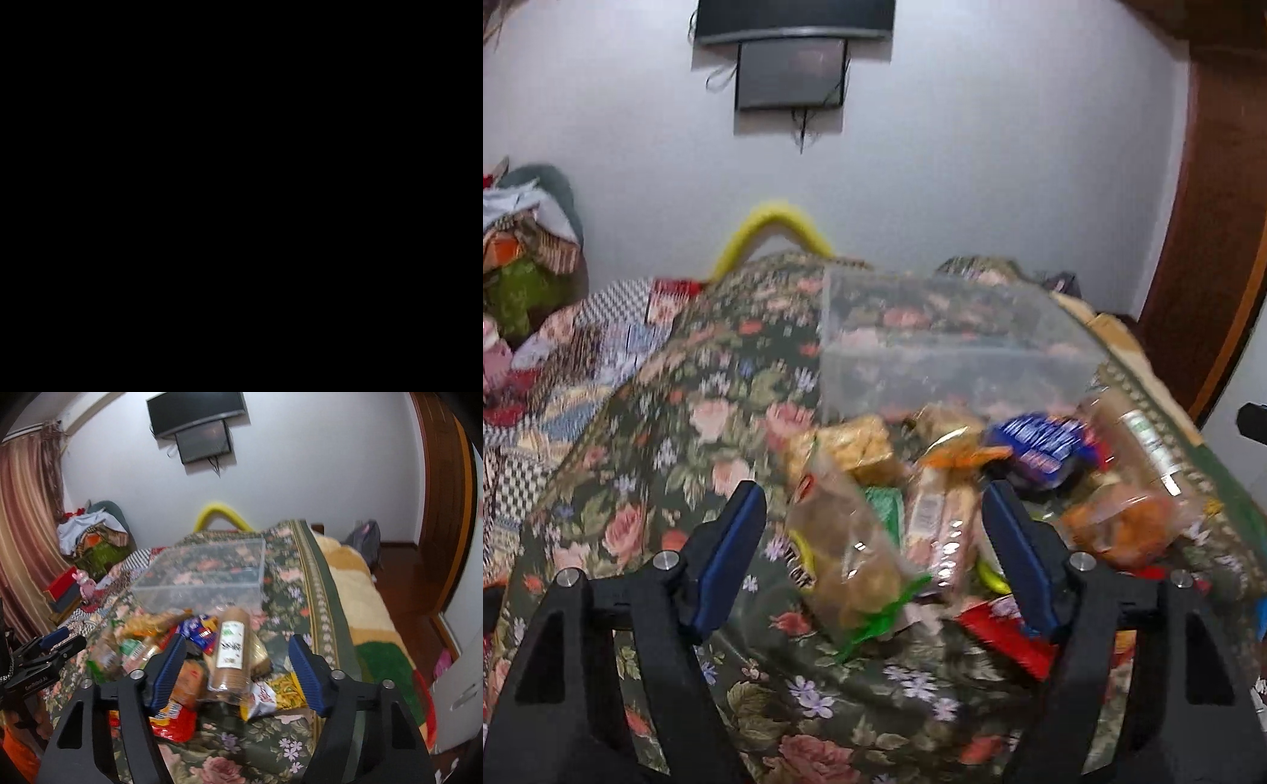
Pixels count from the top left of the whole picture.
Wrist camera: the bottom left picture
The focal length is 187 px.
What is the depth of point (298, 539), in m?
0.539
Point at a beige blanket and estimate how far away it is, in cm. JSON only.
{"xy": [350, 578], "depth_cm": 33.9}
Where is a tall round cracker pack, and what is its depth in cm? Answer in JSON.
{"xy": [231, 653], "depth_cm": 18.6}
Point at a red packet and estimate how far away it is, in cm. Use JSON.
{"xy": [175, 720], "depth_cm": 15.3}
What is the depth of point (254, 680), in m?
0.224
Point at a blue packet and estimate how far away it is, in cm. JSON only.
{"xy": [202, 630], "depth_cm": 23.6}
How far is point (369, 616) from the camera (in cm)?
25.9
